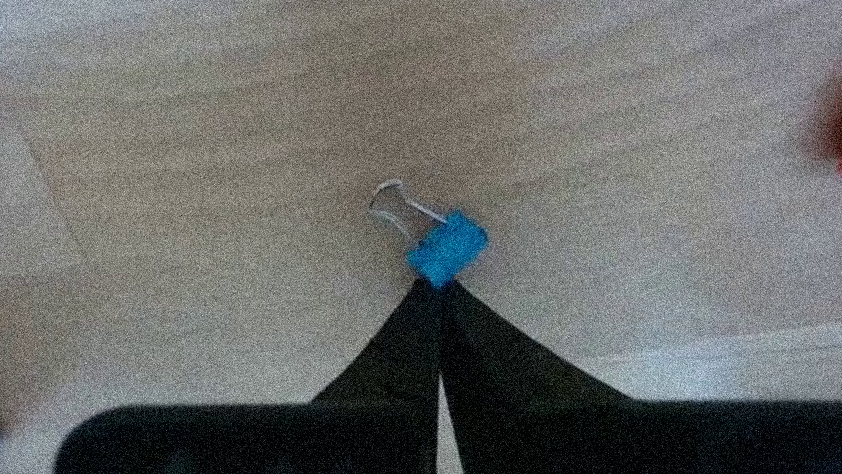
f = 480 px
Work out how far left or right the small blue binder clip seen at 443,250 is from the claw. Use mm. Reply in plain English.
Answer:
For the small blue binder clip seen at 443,250: 1 mm right.
